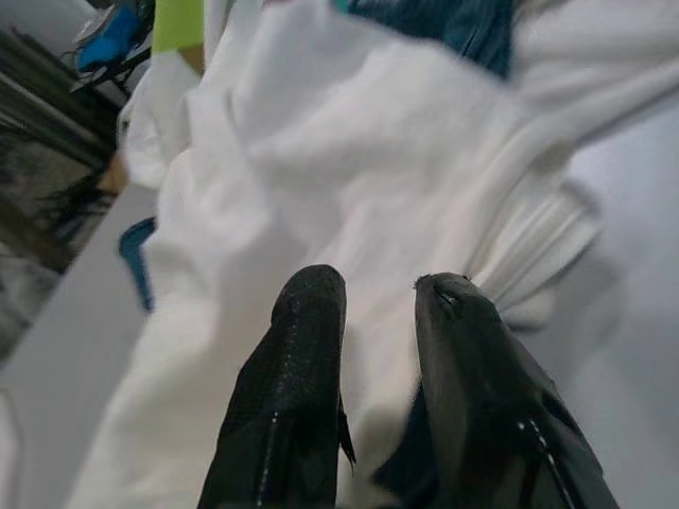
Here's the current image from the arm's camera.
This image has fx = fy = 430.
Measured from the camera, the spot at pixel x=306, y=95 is 18.7 centimeters away.
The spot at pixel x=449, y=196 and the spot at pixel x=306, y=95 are 7.9 centimeters apart.
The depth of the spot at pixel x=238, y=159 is 17.1 centimeters.
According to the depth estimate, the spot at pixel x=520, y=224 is 14.9 centimeters from the camera.
